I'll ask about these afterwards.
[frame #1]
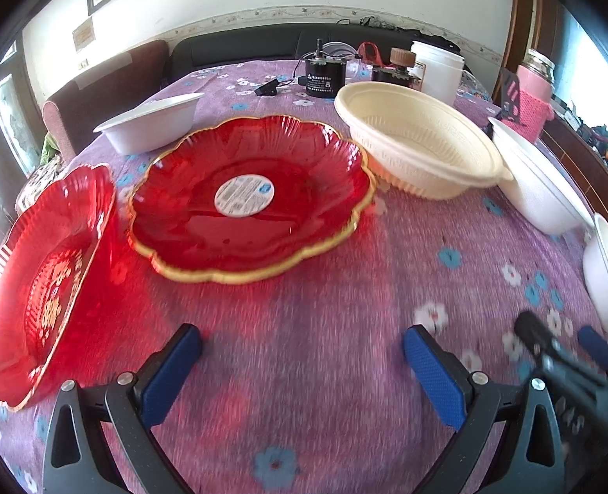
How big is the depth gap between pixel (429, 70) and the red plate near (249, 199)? roughly 67 millimeters
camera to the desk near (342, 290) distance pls roughly 123 millimeters
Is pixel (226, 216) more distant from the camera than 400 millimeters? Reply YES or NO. NO
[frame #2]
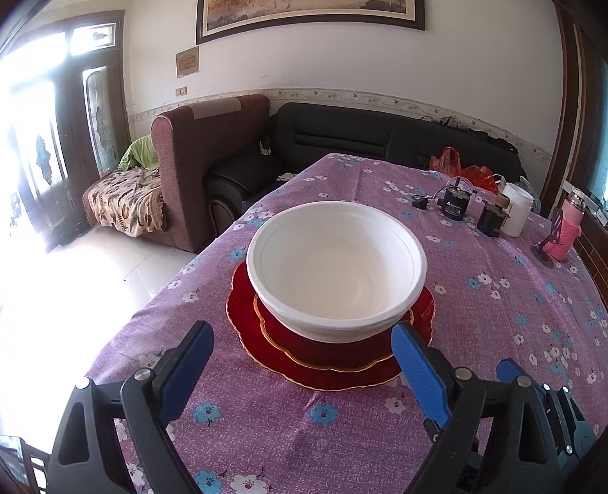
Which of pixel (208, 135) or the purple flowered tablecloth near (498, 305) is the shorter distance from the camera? the purple flowered tablecloth near (498, 305)
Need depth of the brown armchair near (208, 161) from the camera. roughly 1287 millimeters
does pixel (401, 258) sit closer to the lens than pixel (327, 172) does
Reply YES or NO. YES
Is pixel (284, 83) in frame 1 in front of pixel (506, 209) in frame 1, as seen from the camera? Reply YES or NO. NO
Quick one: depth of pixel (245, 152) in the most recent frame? roughly 1466 millimeters
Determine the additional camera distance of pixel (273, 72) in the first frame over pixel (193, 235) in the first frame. roughly 240 millimeters
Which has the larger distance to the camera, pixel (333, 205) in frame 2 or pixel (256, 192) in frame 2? pixel (256, 192) in frame 2
